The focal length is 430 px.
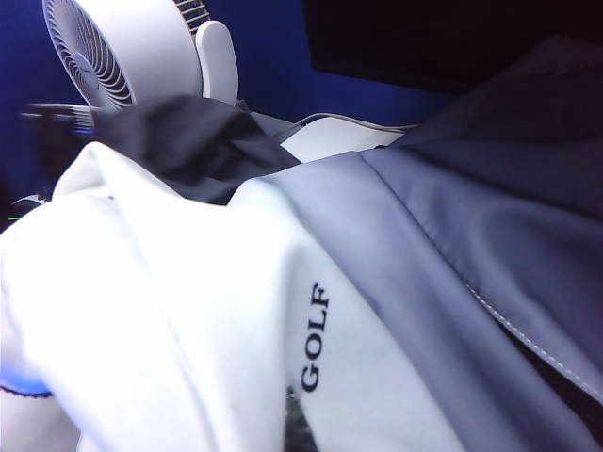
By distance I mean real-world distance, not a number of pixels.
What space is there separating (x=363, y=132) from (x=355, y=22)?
244mm

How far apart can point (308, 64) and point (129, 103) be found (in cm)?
29.1

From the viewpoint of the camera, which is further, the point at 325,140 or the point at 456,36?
the point at 325,140

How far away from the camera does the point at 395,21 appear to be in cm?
38.8

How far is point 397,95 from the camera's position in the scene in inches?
23.72

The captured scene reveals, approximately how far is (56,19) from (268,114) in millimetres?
404

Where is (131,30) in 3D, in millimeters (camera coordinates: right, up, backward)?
(-209, 231, -513)

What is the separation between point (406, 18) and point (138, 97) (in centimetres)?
32.8

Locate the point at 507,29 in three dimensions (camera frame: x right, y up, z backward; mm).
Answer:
(153, 149, -328)

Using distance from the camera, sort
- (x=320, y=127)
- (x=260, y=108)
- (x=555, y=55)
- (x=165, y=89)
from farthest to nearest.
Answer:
(x=260, y=108)
(x=320, y=127)
(x=165, y=89)
(x=555, y=55)

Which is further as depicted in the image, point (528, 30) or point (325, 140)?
point (325, 140)

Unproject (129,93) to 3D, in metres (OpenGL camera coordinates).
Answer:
(-0.223, 0.165, -0.542)

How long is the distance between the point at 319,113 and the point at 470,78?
40.6 cm

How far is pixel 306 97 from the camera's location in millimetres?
755

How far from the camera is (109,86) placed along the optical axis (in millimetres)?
571

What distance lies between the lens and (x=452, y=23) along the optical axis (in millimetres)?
354

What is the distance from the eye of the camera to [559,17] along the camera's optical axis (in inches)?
11.81

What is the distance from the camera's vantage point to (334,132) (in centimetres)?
66.6

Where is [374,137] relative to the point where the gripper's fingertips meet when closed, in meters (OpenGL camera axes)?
(0.109, 0.166, -0.540)

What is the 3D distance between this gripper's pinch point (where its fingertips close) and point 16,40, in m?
0.694

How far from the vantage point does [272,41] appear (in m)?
0.740

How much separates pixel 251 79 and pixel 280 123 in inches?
4.34

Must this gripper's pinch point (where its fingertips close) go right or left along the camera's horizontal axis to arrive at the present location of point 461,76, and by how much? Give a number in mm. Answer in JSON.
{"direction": "right", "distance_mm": 144}

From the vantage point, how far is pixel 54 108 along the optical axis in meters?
0.349

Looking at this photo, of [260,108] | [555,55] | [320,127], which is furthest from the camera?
[260,108]

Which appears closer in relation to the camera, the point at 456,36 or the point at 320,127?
the point at 456,36
